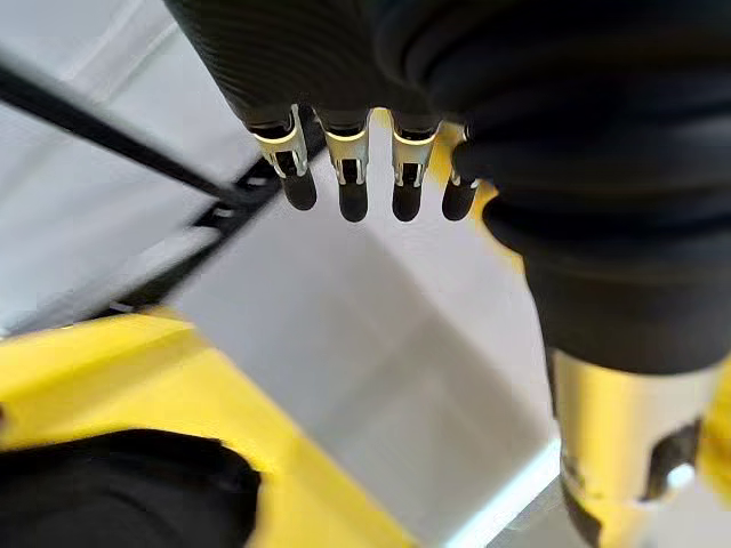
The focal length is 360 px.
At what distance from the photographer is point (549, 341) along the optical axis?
7.1cm

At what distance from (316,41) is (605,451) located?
3.96 inches

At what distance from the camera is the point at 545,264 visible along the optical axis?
2.42 inches

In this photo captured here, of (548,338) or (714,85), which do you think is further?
(548,338)

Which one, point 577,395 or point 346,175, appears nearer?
point 577,395

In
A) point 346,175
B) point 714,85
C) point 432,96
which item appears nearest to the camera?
point 714,85

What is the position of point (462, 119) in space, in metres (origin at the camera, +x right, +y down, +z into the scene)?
(0.016, -0.031, 0.064)

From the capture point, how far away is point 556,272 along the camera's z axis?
61 mm

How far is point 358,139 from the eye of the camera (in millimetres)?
154

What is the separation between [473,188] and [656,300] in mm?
142

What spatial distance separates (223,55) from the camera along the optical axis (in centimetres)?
8.0

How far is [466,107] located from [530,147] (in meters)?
0.014

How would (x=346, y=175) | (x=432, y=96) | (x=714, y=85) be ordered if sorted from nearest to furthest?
(x=714, y=85) → (x=432, y=96) → (x=346, y=175)

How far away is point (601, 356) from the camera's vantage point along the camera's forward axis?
2.45 inches

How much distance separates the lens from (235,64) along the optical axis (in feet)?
0.268

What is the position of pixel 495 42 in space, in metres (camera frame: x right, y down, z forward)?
(0.017, -0.035, 0.050)

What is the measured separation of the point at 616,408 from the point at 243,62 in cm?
10.5

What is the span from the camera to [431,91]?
0.065 meters

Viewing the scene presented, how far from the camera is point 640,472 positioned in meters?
0.070

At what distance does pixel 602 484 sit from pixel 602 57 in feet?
0.259

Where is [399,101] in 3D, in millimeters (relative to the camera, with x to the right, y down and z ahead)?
(6, -48, 88)
